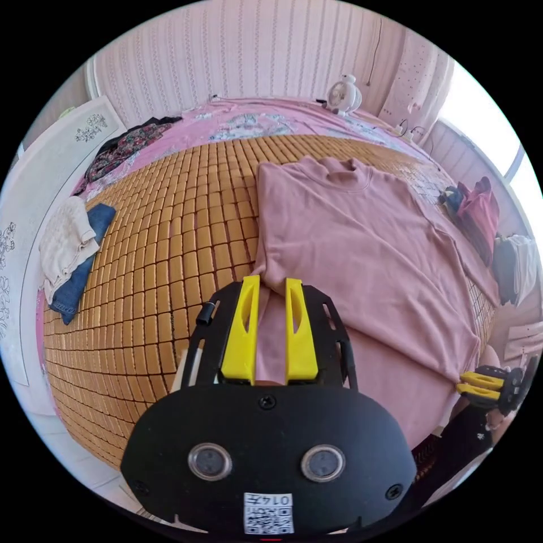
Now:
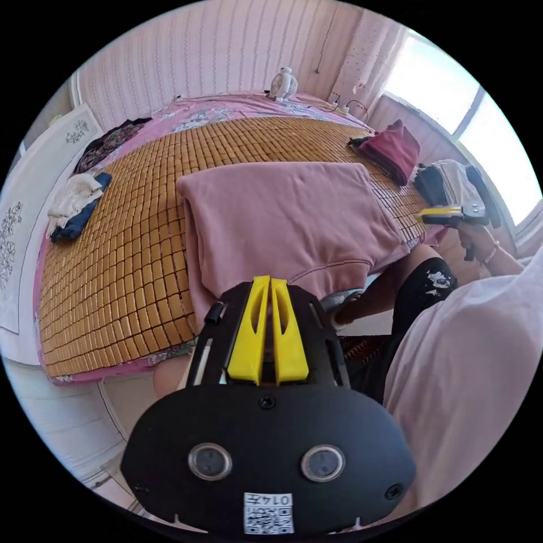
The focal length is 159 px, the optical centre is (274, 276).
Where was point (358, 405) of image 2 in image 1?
on the gripper
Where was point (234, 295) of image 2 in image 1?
on the gripper
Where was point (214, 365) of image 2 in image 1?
on the gripper
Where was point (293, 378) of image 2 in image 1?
on the gripper
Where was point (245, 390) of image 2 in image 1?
on the gripper
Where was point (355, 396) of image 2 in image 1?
on the gripper
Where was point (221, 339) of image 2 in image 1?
on the gripper
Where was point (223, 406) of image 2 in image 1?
on the gripper
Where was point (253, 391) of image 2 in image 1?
on the gripper
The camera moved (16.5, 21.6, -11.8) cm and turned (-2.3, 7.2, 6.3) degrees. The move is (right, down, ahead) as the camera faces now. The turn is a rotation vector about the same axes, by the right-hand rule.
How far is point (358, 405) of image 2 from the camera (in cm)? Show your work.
Match in image 1: it moves with the camera, so can't triangulate
Depth by eye ≈ 4.2 cm
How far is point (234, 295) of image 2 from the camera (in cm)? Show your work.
Match in image 1: it moves with the camera, so can't triangulate
Depth by eye ≈ 9.9 cm
